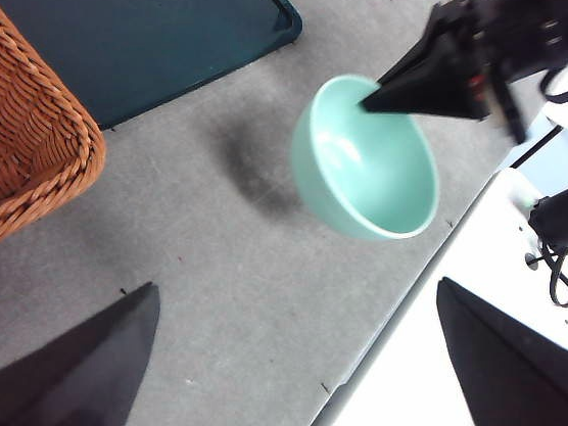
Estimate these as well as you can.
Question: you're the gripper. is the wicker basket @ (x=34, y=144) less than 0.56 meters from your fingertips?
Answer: yes

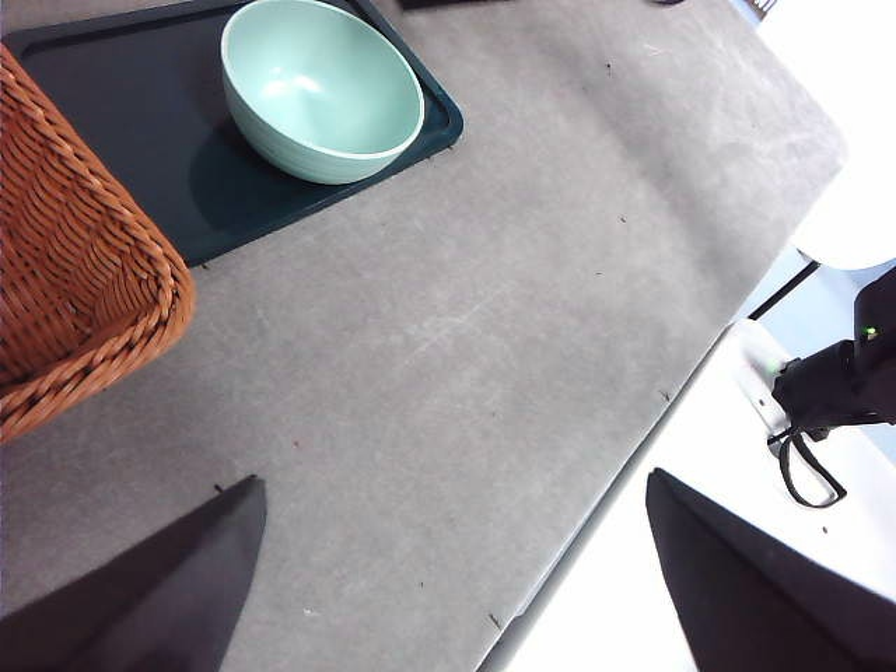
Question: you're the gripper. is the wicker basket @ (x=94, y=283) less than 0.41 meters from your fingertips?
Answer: yes

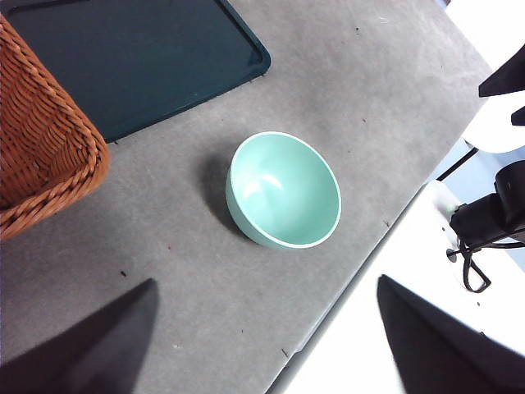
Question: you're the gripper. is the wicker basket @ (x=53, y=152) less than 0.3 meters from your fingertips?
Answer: yes

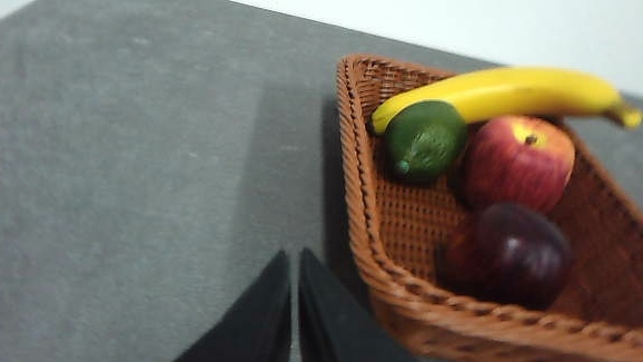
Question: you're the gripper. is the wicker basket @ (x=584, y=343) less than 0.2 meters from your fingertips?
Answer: yes

